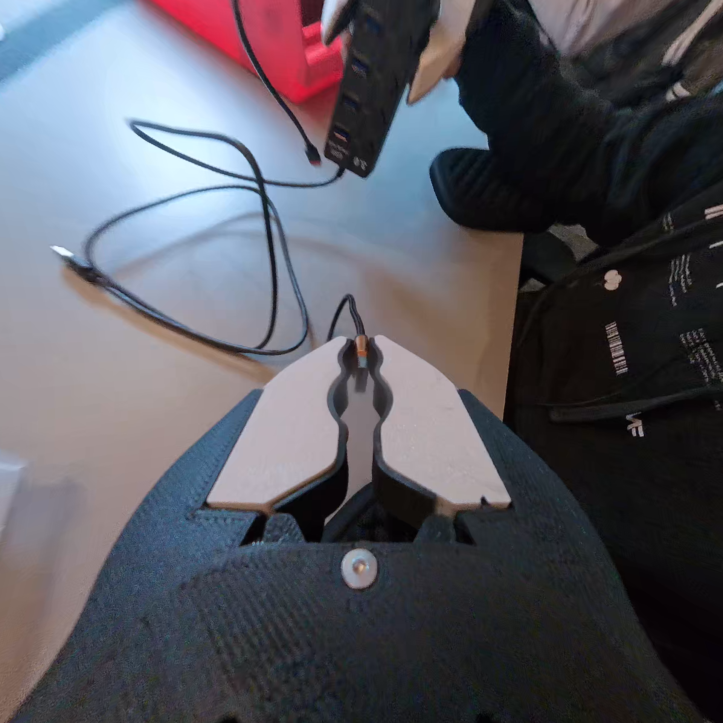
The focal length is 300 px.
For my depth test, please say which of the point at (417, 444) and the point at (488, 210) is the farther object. point at (488, 210)
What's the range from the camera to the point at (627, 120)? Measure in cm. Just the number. 33.8
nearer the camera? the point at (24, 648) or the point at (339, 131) point at (24, 648)
